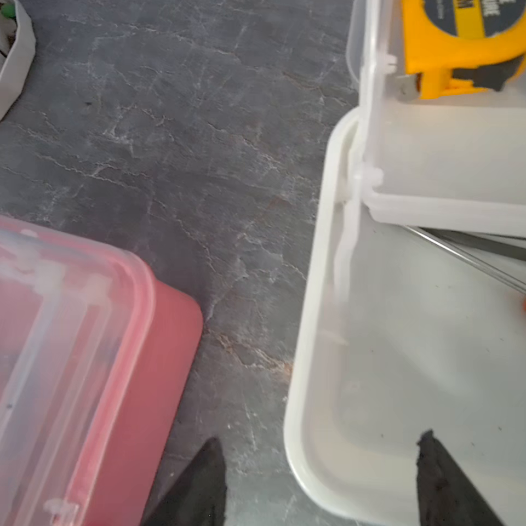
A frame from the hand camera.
[INFO] the pink toolbox @ [142, 343] camera range: 15.3 cm
[INFO] the pink toolbox @ [142, 343] left-right relation to gripper: left
